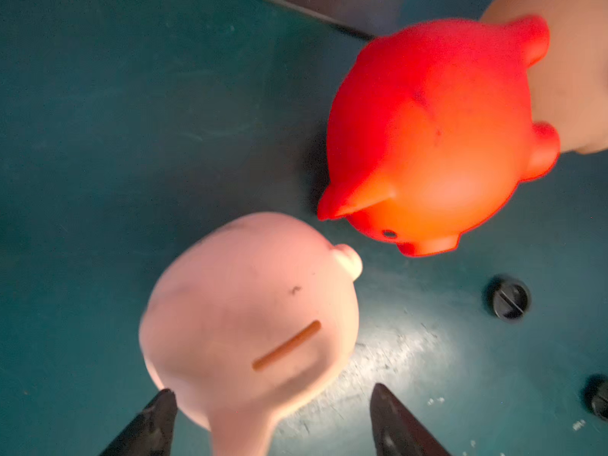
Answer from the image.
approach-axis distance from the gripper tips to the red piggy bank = 6 cm.
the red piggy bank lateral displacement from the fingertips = 8 cm to the right.
